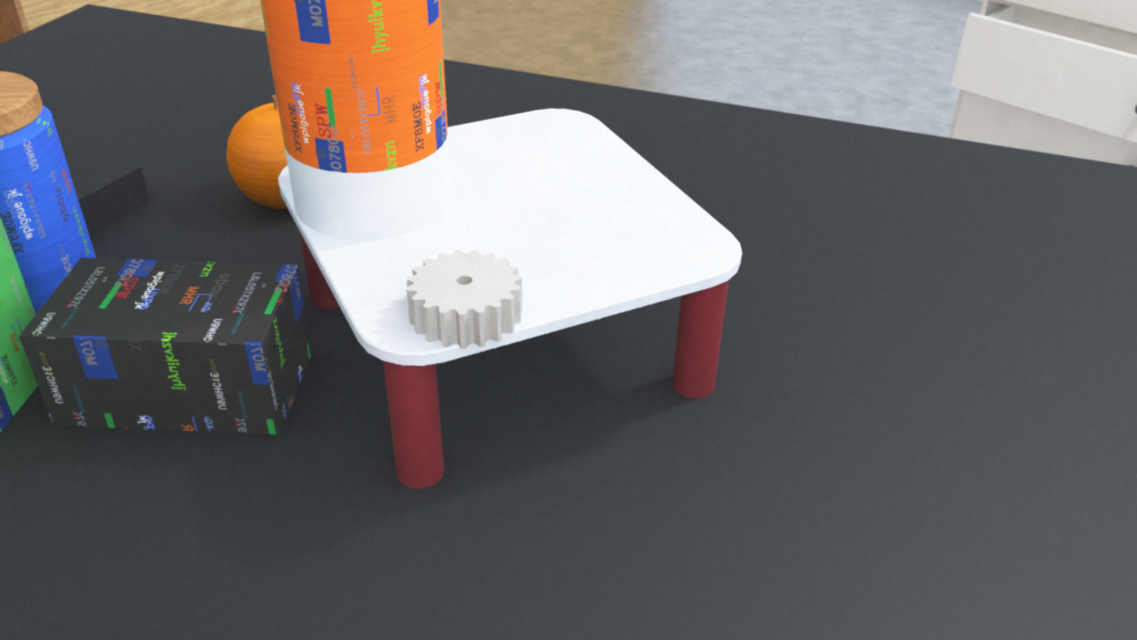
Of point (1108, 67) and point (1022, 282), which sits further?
point (1108, 67)

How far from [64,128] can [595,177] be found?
20.14 inches

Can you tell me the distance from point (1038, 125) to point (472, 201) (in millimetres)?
1571

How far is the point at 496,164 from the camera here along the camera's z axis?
2.012ft

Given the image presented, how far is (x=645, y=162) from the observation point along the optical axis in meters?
0.618

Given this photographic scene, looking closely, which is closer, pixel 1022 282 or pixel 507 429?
pixel 507 429

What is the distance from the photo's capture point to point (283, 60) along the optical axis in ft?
1.622

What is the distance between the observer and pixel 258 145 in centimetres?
70.1

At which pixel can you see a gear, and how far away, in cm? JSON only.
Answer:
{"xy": [464, 298], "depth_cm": 46.5}

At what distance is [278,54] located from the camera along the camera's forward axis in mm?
496

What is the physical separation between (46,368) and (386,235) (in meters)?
0.190

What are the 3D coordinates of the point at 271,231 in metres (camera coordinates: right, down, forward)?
(-0.212, -0.063, 0.724)

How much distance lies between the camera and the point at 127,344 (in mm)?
519

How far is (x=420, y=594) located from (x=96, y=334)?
0.712 feet

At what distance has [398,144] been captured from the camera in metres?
0.516

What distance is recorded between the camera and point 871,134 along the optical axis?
2.846 feet

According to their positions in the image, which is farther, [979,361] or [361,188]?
[979,361]

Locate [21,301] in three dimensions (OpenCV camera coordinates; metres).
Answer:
(-0.303, -0.010, 0.561)
